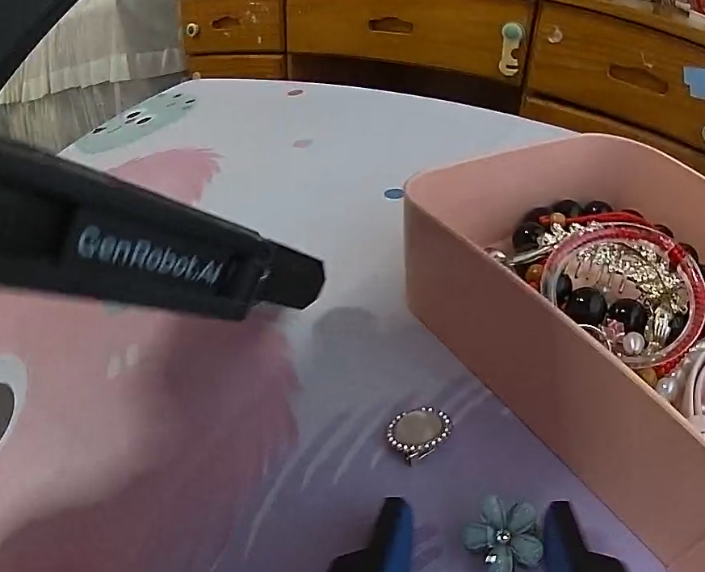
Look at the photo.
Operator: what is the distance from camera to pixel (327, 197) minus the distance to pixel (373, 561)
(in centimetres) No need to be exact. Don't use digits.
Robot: fourteen centimetres
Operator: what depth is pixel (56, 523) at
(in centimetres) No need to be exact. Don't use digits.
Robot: twelve centimetres
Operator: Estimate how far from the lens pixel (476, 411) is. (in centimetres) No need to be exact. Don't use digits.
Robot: thirteen centimetres
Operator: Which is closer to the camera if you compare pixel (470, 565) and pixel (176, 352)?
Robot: pixel (470, 565)
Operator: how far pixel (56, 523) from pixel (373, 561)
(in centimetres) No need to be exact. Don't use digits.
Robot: ten centimetres
